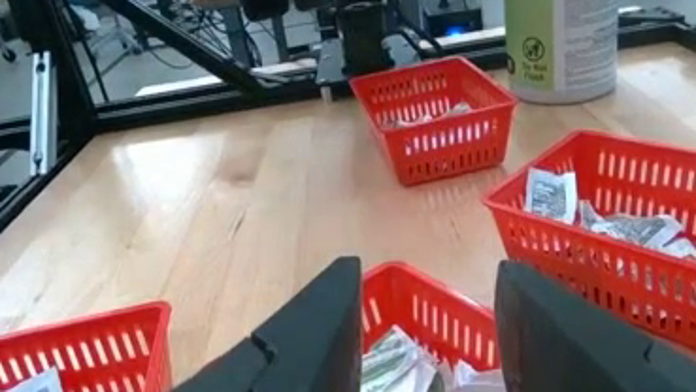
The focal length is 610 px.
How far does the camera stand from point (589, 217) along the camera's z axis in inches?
14.44

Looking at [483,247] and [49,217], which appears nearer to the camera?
[483,247]

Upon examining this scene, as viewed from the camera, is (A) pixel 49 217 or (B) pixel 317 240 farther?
(A) pixel 49 217

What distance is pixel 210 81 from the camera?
80.0 centimetres

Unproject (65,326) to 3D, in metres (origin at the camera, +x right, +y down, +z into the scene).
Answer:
(-0.140, 0.065, 0.308)

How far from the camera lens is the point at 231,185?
0.563 meters

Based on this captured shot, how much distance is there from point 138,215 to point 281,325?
0.499 meters

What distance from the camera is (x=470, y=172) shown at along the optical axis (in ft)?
1.640

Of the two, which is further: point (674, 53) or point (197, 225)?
point (674, 53)

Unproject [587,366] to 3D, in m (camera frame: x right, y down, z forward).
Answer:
(0.028, 0.020, 0.070)

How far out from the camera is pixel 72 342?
0.309 meters

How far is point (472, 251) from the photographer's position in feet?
1.319

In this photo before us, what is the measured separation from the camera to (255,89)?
29.48 inches

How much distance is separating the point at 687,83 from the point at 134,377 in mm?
553

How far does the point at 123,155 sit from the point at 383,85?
305mm

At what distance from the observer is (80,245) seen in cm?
51.3

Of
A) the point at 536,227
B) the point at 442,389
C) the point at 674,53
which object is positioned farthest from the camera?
the point at 674,53

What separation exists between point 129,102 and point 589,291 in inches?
24.83

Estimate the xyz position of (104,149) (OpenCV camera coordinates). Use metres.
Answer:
(-0.281, -0.053, 0.721)

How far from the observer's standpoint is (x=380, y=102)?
1.956 ft

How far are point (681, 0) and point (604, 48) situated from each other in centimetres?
252.7

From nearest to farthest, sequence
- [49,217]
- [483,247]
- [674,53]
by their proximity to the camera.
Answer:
[483,247]
[49,217]
[674,53]

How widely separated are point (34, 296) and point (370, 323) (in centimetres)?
27.5
